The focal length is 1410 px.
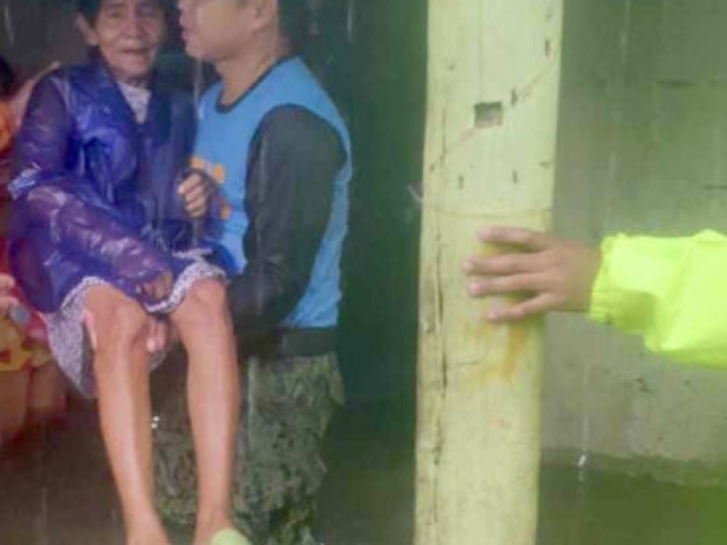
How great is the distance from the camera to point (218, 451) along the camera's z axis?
12.3 feet

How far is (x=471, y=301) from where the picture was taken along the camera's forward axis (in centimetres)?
295

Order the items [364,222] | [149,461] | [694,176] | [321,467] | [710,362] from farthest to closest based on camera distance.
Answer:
[364,222], [694,176], [321,467], [149,461], [710,362]

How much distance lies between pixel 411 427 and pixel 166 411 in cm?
209

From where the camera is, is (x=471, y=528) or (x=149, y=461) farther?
(x=149, y=461)

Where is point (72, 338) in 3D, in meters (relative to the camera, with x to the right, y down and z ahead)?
(-0.85, 0.19, 4.04)

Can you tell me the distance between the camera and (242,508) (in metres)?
4.38

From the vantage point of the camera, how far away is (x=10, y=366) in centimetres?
562

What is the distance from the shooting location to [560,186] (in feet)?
18.4

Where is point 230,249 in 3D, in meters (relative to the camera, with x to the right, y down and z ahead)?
(-0.39, -0.07, 4.12)

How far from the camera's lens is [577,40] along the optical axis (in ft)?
18.1

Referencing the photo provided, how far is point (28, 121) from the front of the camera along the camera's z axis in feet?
13.8

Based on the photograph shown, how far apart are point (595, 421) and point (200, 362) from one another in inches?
89.7

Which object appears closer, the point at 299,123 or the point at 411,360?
the point at 299,123

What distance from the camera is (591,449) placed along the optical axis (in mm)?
5677

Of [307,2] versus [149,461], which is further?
[307,2]

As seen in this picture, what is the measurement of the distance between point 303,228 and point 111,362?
0.66m

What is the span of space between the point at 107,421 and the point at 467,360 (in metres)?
1.23

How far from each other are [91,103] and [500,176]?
167 cm

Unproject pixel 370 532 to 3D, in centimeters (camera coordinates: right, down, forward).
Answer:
(2, 94, 510)

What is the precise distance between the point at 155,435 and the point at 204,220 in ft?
2.57

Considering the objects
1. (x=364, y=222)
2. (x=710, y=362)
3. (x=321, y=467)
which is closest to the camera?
(x=710, y=362)

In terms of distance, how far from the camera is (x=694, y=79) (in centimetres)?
537
